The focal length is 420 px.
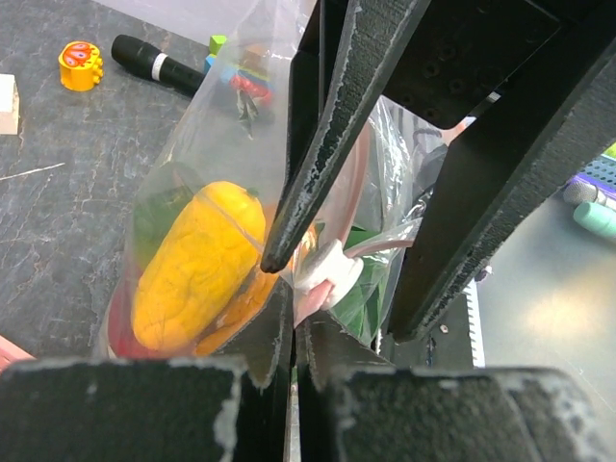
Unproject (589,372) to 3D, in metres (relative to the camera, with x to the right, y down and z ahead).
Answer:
(0.337, 0.170, 0.498)

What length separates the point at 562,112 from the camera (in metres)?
0.087

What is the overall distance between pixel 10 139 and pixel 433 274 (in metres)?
0.497

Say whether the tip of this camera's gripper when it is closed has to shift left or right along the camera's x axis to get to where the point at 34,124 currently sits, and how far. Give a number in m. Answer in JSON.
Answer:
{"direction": "left", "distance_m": 0.305}

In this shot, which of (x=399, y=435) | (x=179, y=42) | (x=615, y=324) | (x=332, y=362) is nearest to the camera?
(x=399, y=435)

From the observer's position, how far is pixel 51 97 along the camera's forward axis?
0.495 m

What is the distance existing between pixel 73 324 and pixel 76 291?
0.106ft

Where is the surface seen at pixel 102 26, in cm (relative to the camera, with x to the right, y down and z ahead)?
(-31.2, -31.0, 62.1)

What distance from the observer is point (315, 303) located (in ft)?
0.354

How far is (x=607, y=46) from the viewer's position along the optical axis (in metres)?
0.083

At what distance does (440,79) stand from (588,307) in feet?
1.909

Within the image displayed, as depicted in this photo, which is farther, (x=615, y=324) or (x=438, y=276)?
(x=615, y=324)

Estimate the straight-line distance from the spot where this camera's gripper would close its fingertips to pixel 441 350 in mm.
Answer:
350

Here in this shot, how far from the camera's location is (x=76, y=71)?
19.58 inches

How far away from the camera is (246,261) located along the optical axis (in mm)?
203

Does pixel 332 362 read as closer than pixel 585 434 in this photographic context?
No

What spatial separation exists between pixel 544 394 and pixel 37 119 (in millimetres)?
561

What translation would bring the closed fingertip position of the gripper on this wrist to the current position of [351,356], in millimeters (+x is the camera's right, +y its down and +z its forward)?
(13, 5, -71)

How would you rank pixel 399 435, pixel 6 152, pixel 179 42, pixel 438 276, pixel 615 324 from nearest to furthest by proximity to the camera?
pixel 399 435, pixel 438 276, pixel 6 152, pixel 615 324, pixel 179 42

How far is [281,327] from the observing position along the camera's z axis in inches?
3.75

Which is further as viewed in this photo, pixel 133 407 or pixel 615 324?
pixel 615 324

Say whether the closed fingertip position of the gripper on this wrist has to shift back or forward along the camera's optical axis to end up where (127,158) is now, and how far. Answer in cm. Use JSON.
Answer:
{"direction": "forward", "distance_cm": 32.6}

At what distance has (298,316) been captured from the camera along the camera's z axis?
104 mm

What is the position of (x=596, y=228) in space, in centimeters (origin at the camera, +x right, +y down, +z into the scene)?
(46.3, -0.4, 67.0)

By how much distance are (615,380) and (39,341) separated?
61.9 cm

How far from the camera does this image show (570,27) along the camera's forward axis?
9.8 centimetres

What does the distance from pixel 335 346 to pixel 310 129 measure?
66 millimetres
